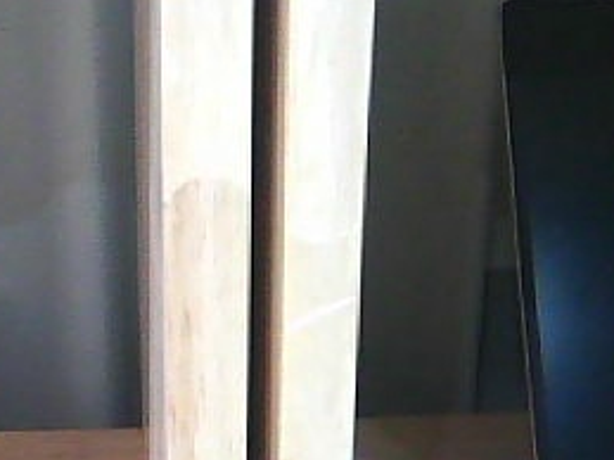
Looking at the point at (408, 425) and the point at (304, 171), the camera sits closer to the point at (304, 171).
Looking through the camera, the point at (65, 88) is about 59.5 centimetres away.
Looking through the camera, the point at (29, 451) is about 56.0 centimetres away.
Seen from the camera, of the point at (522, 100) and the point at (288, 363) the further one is the point at (522, 100).
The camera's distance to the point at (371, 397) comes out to 64.1 centimetres.
